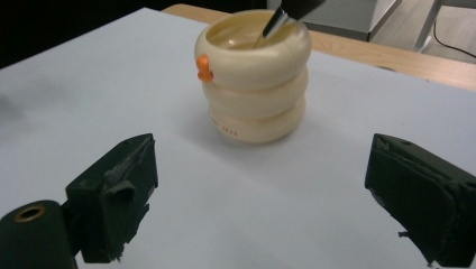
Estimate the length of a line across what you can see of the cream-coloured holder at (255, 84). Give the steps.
Real size ≈ 9.5 cm
Edges: (198, 77), (308, 77)
Size in pixels = 308 - 198 = 110 px
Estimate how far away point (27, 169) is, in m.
0.263
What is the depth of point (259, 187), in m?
0.213
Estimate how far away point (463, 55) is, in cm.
132.2
